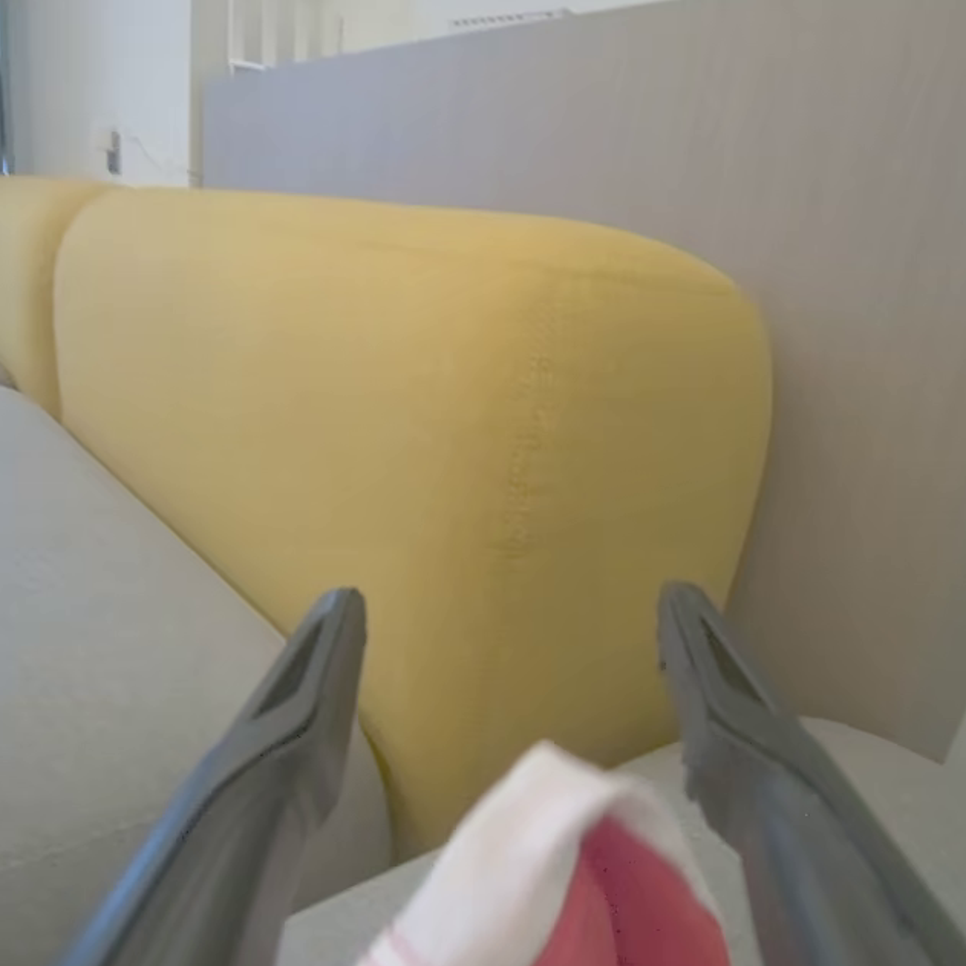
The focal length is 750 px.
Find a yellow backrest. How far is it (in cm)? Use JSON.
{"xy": [426, 401], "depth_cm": 48.6}
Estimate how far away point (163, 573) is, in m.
0.648
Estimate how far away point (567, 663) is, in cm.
53.2
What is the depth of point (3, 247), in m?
1.369
